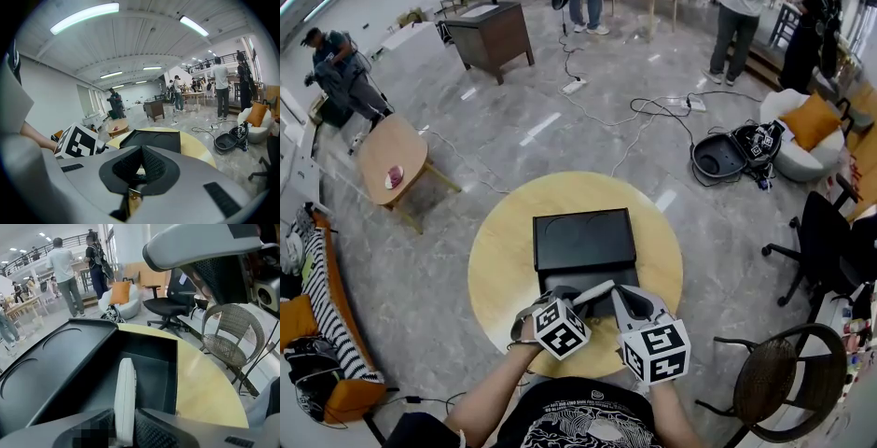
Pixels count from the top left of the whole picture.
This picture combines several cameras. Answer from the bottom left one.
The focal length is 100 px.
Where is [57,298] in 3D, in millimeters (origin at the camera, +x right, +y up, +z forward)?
(-2785, 1456, 3017)

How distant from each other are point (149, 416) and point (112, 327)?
6.79 inches

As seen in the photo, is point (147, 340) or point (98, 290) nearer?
point (147, 340)

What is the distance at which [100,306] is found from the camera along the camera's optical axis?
2.135 metres

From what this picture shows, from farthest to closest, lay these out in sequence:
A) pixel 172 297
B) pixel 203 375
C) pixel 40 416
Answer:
pixel 172 297 → pixel 203 375 → pixel 40 416

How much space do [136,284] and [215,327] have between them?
226.9 cm

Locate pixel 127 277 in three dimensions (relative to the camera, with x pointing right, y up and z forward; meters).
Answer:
(-0.295, 1.685, 2.935)

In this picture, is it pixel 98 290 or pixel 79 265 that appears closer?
pixel 98 290

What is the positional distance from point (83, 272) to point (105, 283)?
1.381 meters

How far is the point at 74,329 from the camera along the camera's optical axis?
21.1cm

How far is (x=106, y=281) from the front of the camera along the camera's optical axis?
2.807 meters

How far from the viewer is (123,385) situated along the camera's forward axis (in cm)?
9.7

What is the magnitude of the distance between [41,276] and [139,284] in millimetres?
3552

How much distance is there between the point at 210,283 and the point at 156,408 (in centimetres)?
17.1

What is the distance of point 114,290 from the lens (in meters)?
2.221

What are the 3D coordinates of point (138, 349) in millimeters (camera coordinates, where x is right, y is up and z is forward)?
(-3, -29, 221)

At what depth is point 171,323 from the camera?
1.708m

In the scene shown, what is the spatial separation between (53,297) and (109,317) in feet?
9.822

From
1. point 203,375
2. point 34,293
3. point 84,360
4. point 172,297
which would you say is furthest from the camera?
point 34,293

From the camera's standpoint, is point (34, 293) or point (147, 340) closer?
point (147, 340)

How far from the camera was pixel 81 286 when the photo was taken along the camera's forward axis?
11.421 feet

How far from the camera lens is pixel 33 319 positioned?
1.926 metres

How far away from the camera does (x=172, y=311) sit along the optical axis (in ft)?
4.225
